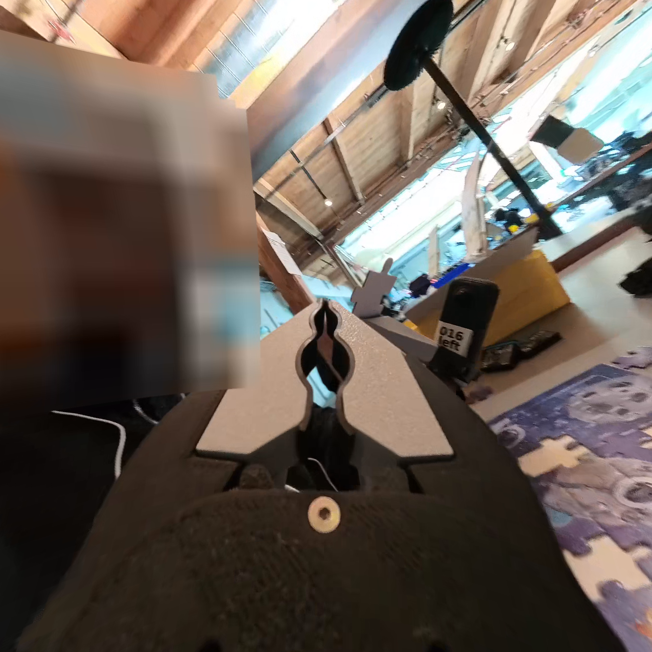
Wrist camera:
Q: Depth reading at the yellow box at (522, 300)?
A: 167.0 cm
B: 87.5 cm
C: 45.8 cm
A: C: 45.8 cm
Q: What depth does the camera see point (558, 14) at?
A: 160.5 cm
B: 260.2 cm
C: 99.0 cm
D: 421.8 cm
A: D: 421.8 cm
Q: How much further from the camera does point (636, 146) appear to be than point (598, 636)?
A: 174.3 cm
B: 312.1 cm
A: A: 174.3 cm
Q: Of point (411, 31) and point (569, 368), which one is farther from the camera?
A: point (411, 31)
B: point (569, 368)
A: A: point (411, 31)
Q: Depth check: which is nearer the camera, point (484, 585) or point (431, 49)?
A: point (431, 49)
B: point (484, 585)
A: B: point (484, 585)
